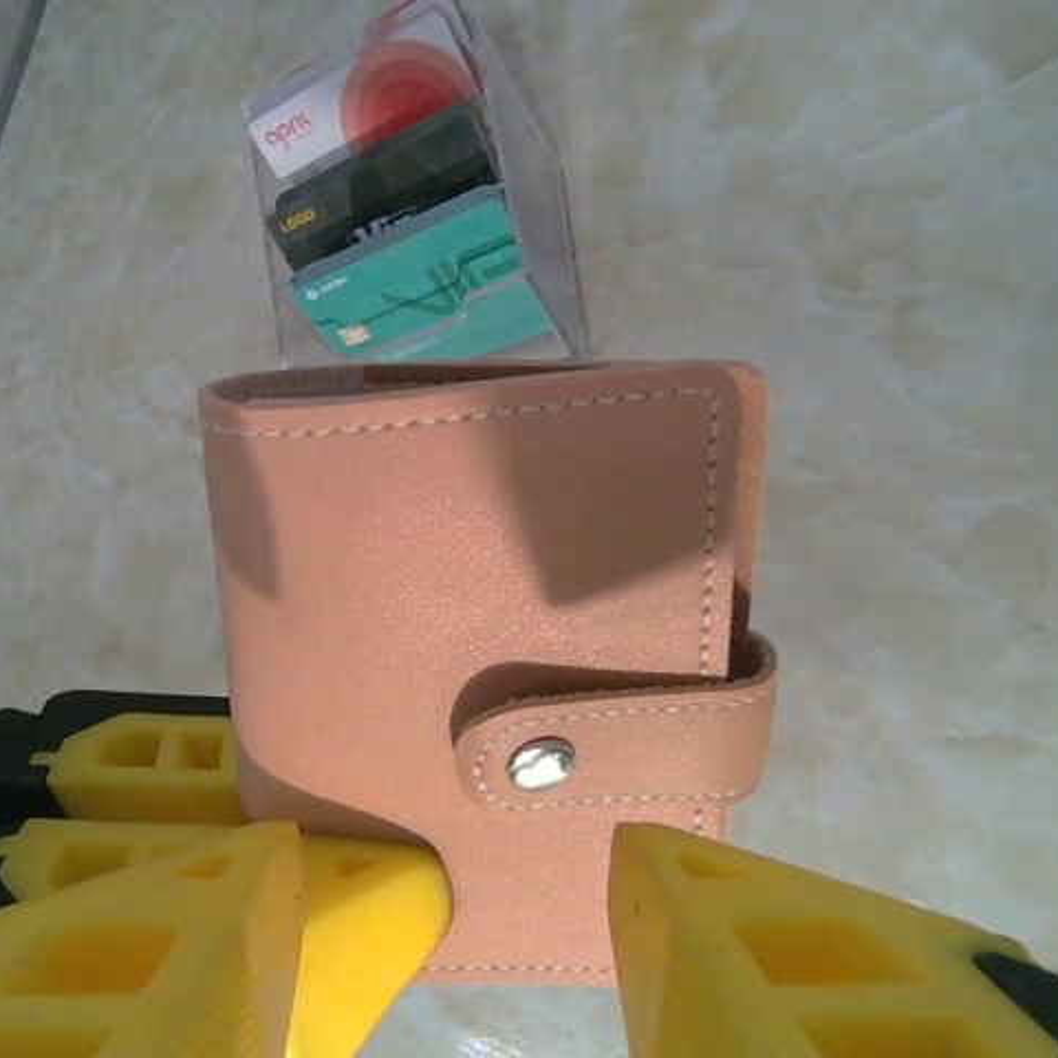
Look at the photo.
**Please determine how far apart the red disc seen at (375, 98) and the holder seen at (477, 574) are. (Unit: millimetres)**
Approximately 253 mm.

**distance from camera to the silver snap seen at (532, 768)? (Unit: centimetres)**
Approximately 11.8 cm.

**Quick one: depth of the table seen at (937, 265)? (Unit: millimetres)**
Approximately 259 mm.

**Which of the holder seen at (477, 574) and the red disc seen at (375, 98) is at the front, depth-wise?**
The holder.

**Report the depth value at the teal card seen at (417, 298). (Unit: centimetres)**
Approximately 31.2 cm.

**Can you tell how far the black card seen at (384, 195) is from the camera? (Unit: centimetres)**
Approximately 31.0 cm.

